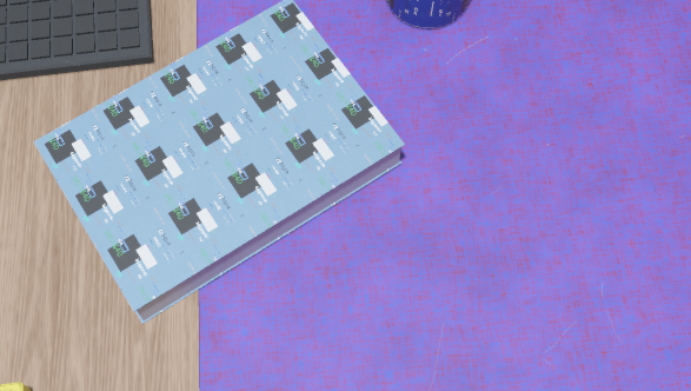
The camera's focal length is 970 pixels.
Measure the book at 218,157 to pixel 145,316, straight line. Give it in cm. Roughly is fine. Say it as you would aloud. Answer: Thirteen centimetres.
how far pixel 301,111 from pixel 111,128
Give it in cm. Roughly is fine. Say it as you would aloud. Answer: Fifteen centimetres.
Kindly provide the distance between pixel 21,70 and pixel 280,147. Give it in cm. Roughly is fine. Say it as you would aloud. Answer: Twenty-four centimetres.
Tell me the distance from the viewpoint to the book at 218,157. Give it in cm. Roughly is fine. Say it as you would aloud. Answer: Seventy-five centimetres.
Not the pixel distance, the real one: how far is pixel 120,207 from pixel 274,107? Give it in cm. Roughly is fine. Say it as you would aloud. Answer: Fourteen centimetres.
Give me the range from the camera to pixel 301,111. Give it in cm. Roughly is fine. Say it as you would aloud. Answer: Seventy-six centimetres.
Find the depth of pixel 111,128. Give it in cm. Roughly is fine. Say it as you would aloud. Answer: Seventy-six centimetres.
